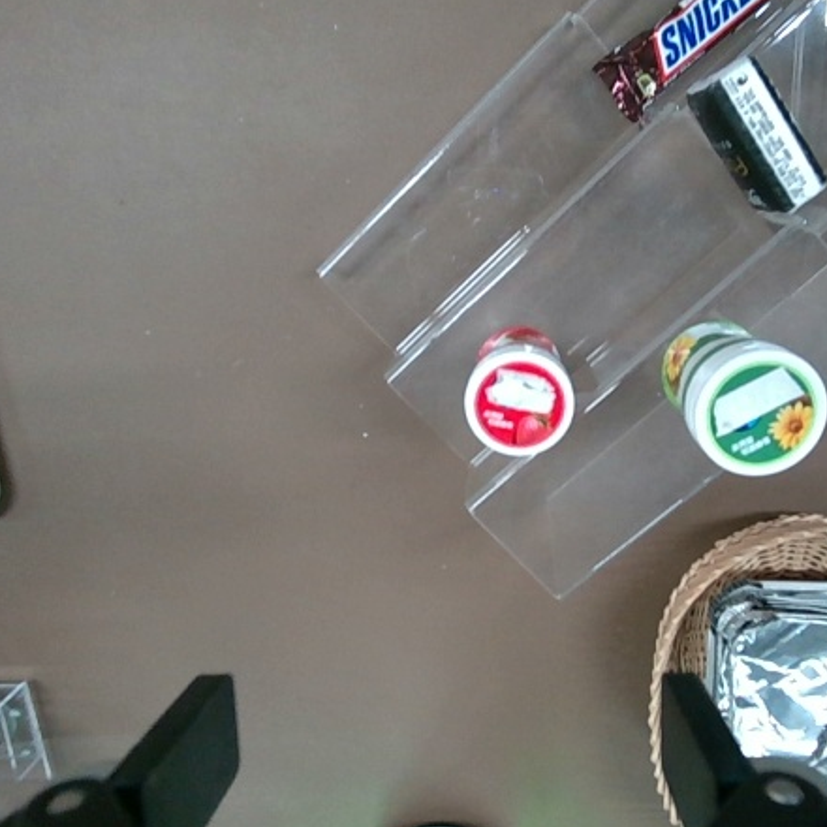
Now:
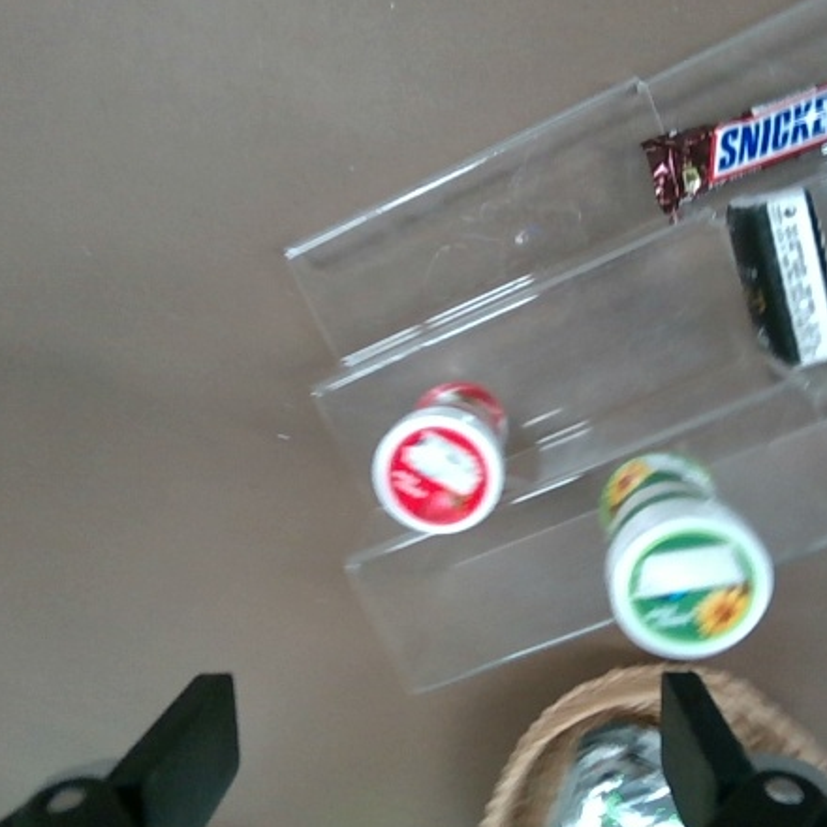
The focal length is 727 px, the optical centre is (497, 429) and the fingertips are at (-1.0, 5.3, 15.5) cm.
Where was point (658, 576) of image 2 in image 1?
[730, 412]
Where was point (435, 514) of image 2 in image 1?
[528, 437]
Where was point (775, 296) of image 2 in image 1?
[752, 156]
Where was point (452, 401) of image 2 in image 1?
[507, 342]
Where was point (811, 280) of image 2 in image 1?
[779, 132]
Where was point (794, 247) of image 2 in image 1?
[755, 108]
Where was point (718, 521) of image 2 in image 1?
[765, 351]
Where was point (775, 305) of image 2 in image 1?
[755, 164]
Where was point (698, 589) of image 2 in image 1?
[767, 413]
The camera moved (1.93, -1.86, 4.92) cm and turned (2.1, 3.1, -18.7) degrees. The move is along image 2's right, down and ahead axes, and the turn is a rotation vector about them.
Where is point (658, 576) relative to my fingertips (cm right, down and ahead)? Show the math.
In image 1: (730, 412)
Lens distortion: small
Corrected for the turn = (730, 412) rotated by (-2.1, -3.1, 18.7) degrees = (677, 506)
Shift in y = 506 − 576 = -70 px
Pixels from centre = 506 − 429 = 77 px
Depth = (focal length × move down − pixels from centre × move ahead) / shift = (727 × (-1.86) − 77 × 4.92) / (-70) = (-1352.22 − 378.84) / (-70) = -1731.06 / (-70) = 24.7 cm
Right of the camera = (x − centre x) × depth / focal length = (658 − 497) × 24.7 / 727 = 5.5 cm
Down from the camera = (y − centre y) × depth / focal length = (576 − 429) × 24.7 / 727 = 5.0 cm
Offset = (right, down, depth) − fingertips = (5.5, 5.0, 24.7) − (-1.0, 5.3, 15.5) = (6.5, -0.3, 9.2) cm
Between the fingers? no
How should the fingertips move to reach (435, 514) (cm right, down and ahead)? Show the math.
In image 1: (528, 437)
Lens distortion: small
Corrected for the turn = (528, 437) rotated by (-2.1, -3.1, 18.7) degrees = (481, 466)
Shift in y = 466 − 514 = -48 px
Pixels from centre = 466 − 429 = 37 px
Depth = (focal length × move down − pixels from centre × move ahead) / shift = (727 × (-1.86) − 37 × 4.92) / (-48) = (-1352.22 − 182.04) / (-48) = -1534.26 / (-48) = 32.0 cm
Right of the camera = (x − centre x) × depth / focal length = (435 − 497) × 32.0 / 727 = -2.7 cm
Down from the camera = (y − centre y) × depth / focal length = (514 − 429) × 32.0 / 727 = 3.7 cm
Offset = (right, down, depth) − fingertips = (-2.7, 3.7, 32.0) − (-1.0, 5.3, 15.5) = (-1.7, -1.6, 16.5) cm
Between the fingers? no
